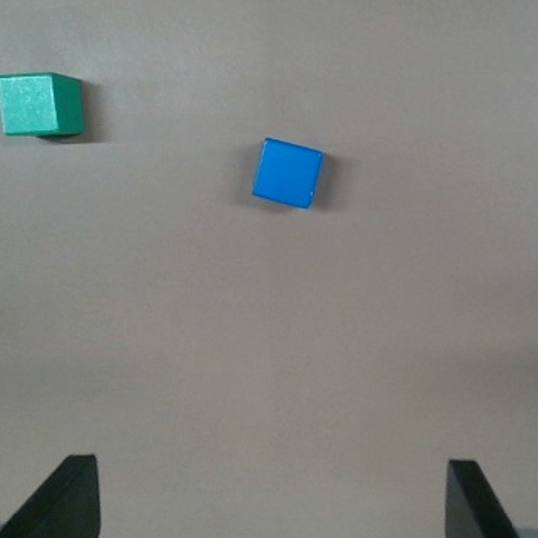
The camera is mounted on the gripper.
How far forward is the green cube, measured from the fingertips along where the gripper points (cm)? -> Approximately 35.2 cm.
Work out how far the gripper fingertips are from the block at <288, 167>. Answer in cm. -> Approximately 34.1 cm.
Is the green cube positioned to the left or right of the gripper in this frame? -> Left.
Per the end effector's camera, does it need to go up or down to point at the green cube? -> Up.
